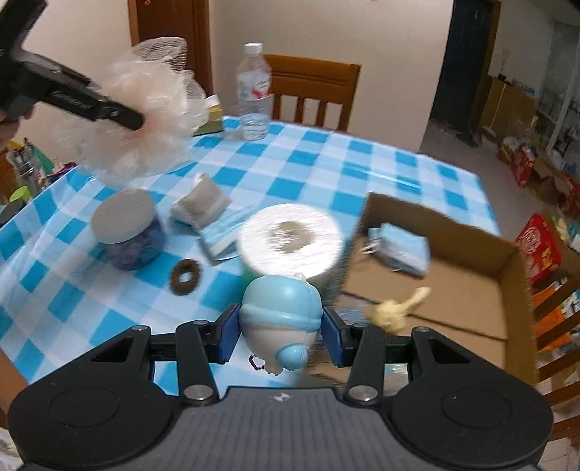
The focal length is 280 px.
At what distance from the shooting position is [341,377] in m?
0.249

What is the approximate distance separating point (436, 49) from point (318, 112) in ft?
4.463

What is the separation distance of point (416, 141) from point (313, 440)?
2.312 metres

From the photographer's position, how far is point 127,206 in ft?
1.090

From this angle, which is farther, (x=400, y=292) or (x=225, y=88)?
(x=225, y=88)

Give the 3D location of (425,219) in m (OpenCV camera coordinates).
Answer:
(0.185, -0.023, 0.349)

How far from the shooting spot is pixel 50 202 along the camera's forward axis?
1.308 feet

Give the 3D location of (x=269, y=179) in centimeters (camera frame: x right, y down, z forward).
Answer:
(-3.8, -10.3, 50.3)

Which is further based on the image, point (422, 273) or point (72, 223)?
point (72, 223)

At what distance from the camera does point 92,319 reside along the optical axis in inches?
11.15

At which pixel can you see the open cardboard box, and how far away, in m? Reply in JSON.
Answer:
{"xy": [475, 234], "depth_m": 0.330}

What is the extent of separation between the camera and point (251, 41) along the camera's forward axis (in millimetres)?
1769

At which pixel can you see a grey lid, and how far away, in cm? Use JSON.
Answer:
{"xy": [128, 230], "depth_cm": 30.3}

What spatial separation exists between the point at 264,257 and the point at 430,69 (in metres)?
2.058

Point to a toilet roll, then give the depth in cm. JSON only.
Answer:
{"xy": [291, 240], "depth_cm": 26.3}

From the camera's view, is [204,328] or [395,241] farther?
[395,241]

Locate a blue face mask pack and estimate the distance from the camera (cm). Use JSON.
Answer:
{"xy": [401, 248], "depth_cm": 34.0}

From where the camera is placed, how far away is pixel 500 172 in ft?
7.472

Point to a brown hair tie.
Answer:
[186,276]

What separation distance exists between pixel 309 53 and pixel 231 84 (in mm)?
722

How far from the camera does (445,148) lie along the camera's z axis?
2.433m

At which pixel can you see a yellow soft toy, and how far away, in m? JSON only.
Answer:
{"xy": [398, 307], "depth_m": 0.281}

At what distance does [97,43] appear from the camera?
89.0 centimetres
